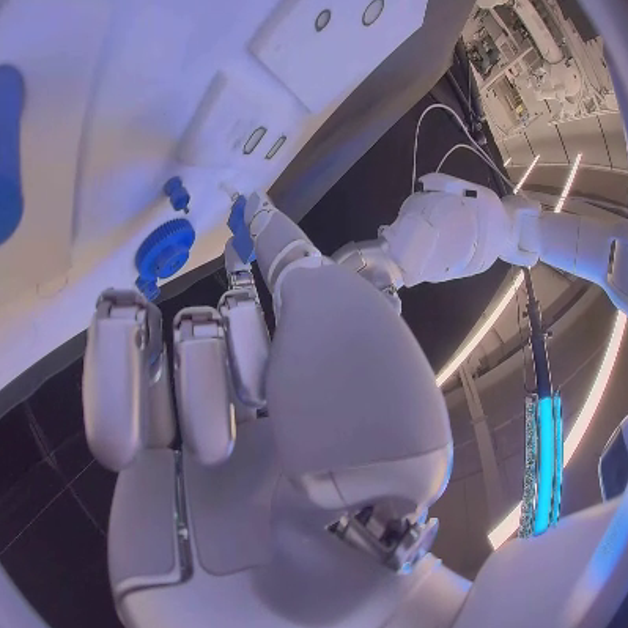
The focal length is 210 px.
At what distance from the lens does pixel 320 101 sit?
155 mm

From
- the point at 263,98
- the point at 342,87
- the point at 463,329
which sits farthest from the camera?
the point at 463,329

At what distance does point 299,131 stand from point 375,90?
14.6 centimetres

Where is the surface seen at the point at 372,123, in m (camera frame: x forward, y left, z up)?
(0.350, -0.125, 0.301)

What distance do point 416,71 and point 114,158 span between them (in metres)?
0.431

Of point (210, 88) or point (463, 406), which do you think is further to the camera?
point (463, 406)

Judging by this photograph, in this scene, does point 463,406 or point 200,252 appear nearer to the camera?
point 200,252

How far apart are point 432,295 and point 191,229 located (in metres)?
1.160

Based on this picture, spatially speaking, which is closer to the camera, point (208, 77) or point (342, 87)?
point (208, 77)

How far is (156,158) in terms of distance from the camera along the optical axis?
85 mm

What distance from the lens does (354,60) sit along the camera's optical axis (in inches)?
5.10

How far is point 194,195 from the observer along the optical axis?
0.147 metres

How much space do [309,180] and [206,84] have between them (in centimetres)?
33.4

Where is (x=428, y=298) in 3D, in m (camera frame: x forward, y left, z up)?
(1.057, -0.617, 0.057)

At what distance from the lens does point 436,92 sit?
17.78 inches

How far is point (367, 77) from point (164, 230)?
249 mm

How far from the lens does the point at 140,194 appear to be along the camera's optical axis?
0.096 metres

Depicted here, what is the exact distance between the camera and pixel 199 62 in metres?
0.059

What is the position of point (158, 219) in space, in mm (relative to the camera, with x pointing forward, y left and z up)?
(129, 120, 57)

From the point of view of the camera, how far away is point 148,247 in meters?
0.134

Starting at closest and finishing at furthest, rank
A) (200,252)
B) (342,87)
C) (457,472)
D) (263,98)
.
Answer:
(263,98)
(342,87)
(200,252)
(457,472)

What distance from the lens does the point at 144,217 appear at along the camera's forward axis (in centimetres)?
11.4

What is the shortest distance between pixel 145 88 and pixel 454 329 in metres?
1.412
